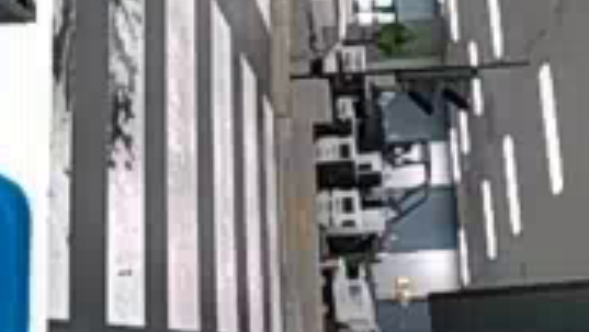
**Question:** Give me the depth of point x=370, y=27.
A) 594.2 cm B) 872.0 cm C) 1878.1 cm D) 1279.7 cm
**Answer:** B

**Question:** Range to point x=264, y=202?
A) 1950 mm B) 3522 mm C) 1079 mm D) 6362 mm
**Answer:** D

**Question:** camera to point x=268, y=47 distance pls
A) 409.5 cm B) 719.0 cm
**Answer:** B

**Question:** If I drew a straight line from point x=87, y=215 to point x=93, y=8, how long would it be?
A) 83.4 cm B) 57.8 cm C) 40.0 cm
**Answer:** A

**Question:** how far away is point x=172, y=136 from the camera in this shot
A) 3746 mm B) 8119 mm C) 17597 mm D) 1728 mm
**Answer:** A

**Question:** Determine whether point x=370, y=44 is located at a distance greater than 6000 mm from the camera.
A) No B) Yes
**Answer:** B

